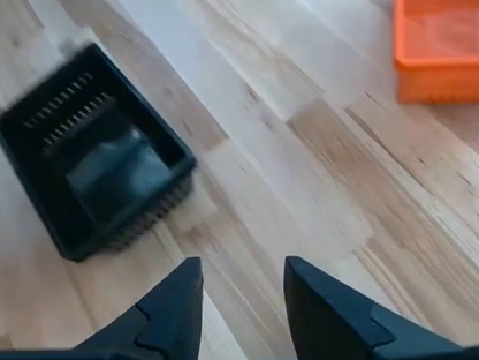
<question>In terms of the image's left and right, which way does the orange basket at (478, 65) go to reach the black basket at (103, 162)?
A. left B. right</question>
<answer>A</answer>
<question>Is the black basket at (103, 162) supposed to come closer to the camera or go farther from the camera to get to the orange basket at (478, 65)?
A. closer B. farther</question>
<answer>A</answer>
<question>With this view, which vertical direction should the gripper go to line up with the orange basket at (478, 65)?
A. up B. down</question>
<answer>A</answer>
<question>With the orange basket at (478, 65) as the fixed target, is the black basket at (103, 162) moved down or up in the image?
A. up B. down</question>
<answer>A</answer>
